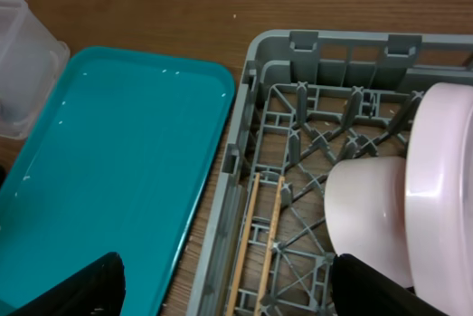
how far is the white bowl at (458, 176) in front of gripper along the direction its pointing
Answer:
2.7 inches
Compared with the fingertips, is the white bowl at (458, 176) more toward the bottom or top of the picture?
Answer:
top
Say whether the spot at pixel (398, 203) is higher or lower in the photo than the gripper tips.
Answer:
higher
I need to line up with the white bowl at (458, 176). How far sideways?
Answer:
right by 4.9 inches
